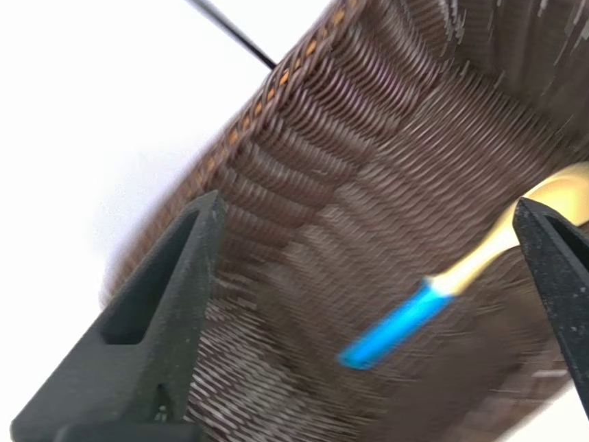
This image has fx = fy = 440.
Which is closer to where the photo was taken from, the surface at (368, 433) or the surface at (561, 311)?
The surface at (561, 311)
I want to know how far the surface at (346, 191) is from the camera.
Approximately 0.311 m
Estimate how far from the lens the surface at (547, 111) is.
Approximately 0.246 m
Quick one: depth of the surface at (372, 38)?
Approximately 0.246 m
